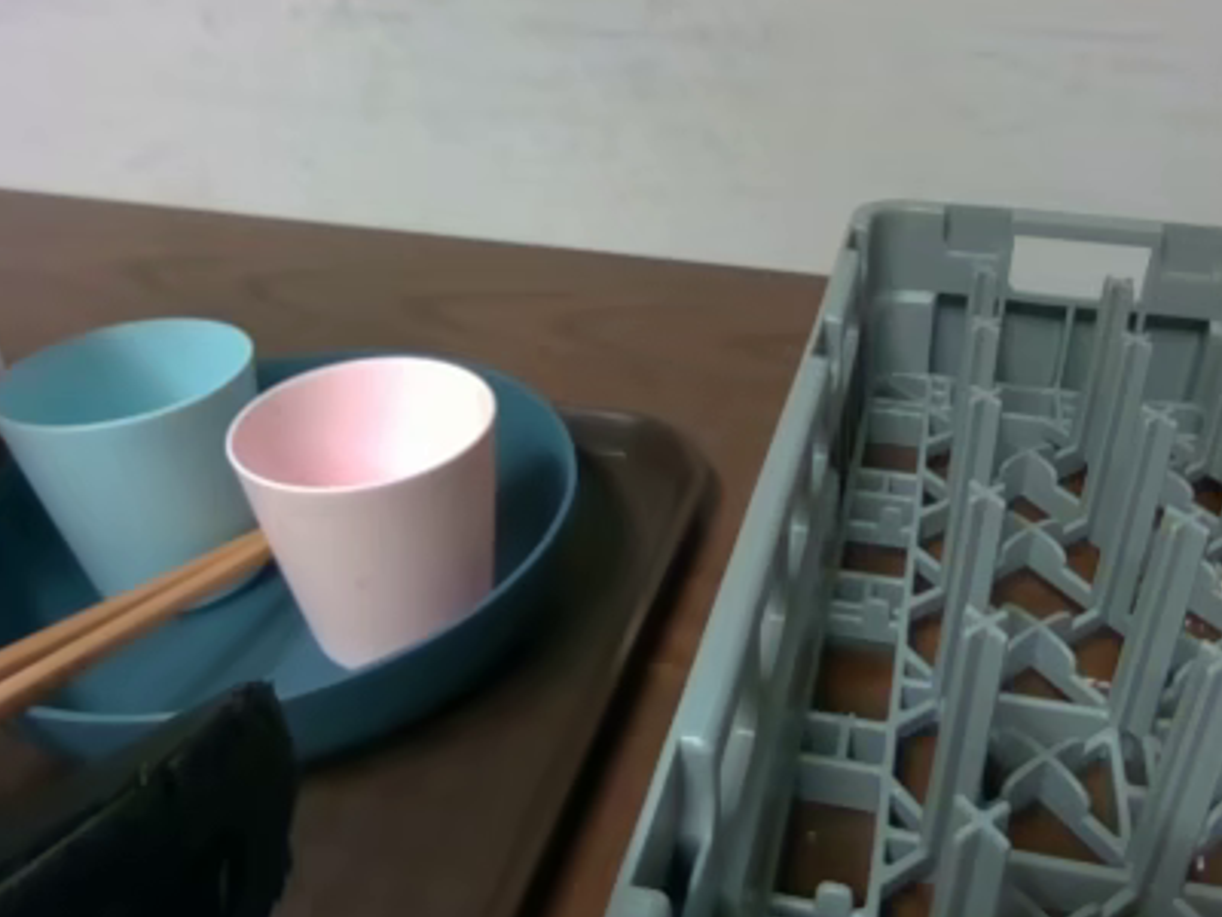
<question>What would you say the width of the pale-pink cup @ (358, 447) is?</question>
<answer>The pale-pink cup @ (358, 447): about 6.9 centimeters.</answer>
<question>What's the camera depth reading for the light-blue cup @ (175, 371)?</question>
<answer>34.1 centimeters from the camera.</answer>
